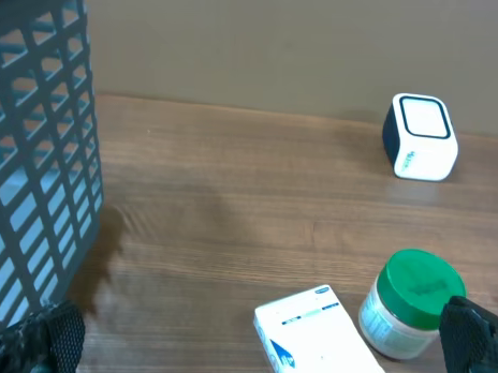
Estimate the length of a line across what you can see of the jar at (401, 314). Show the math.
True span ~ 9.8 cm
Edges: (378, 349), (439, 259)
Apparent span = sqrt((439 - 378)**2 + (349 - 259)**2) = 109 px
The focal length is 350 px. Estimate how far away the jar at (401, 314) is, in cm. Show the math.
Distance from the camera = focal length * true span / apparent span = 350 * 9.8 / 109 = 31.5 cm
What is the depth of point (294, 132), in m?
0.611
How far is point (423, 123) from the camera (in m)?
0.527
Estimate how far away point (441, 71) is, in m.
0.600
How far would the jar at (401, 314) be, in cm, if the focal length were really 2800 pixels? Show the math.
Distance from the camera = focal length * true span / apparent span = 2800 * 9.8 / 109 = 251.7 cm
